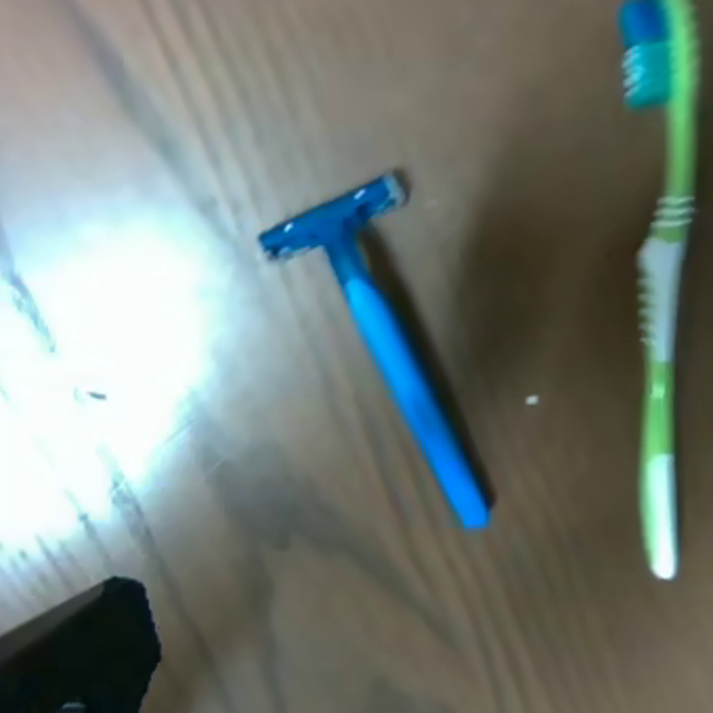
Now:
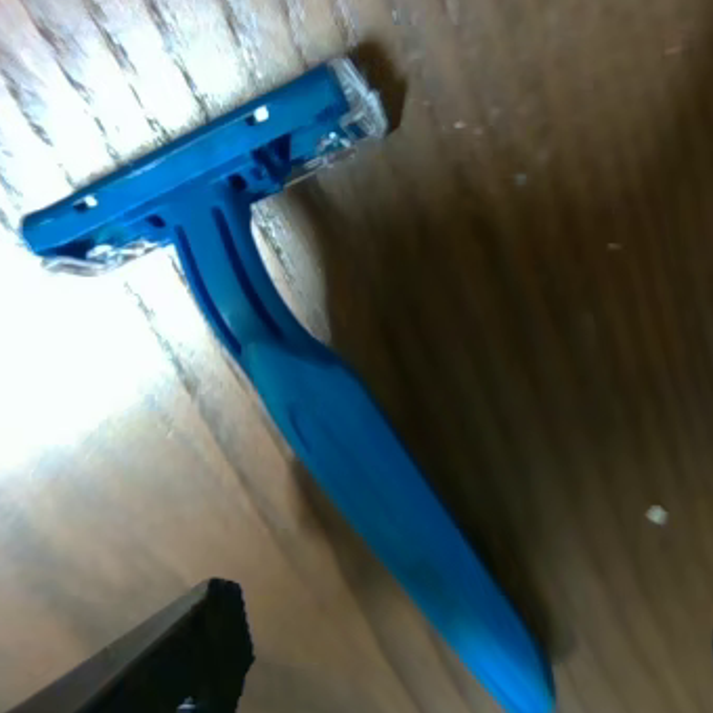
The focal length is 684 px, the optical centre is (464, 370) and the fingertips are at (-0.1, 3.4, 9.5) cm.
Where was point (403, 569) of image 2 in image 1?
[404, 406]
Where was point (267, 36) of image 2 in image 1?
[357, 169]
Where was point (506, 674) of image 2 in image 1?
[457, 485]
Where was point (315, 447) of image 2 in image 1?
[370, 331]
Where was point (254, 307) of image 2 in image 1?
[352, 265]
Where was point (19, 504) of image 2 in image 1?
[204, 397]
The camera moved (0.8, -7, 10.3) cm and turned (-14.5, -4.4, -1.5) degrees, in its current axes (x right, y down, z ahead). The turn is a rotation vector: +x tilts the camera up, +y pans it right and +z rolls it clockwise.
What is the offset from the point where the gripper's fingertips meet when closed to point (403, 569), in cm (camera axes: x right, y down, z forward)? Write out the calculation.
Same point in image 1: (404, 406)
Lens distortion: small
With the camera's turn undone = (404, 406) rotated by (14.5, 4.4, 1.5) degrees = (458, 230)
Disparity in y = 230 - 569 = -339 px
Pixels from centre = 230 - 370 = -140 px
Depth = (focal length * move down - pixels from centre * move ahead) / disparity = (684 * (-7) - (-140) * 10.3) / (-339) = (-4788 - (-1442)) / (-339) = -3346 / (-339) = 9.9 cm
Right of the camera = (x - centre x) * depth / focal length = (403 - 464) * 9.9 / 684 = -0.9 cm
Down from the camera = (y - centre y) * depth / focal length = (569 - 370) * 9.9 / 684 = 2.9 cm
Offset = (right, down, depth) - fingertips = (-0.9, 2.9, 9.9) - (-0.1, 3.4, 9.5) = (-0.8, -0.5, 0.4) cm
Between the fingers? maybe
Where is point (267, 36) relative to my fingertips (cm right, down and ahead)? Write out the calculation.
Same point in image 1: (357, 169)
Lens distortion: small
With the camera's turn undone = (357, 169) rotated by (14.5, 4.4, 1.5) degrees = (409, -38)
Disparity in x = 409 - 267 = 142 px
Pixels from centre = 409 - 464 = -55 px
Depth = (focal length * move right - pixels from centre * move ahead) / disparity = (684 * 0.8 - (-55) * 10.3) / 142 = (547.2 - (-566.5)) / 142 = 1113.7 / 142 = 7.8 cm
Right of the camera = (x - centre x) * depth / focal length = (267 - 464) * 7.8 / 684 = -2.2 cm
Down from the camera = (y - centre y) * depth / focal length = (36 - 370) * 7.8 / 684 = -3.8 cm
Offset = (right, down, depth) - fingertips = (-2.2, -3.8, 7.8) - (-0.1, 3.4, 9.5) = (-2.1, -7.2, -1.7) cm
Between the fingers? no
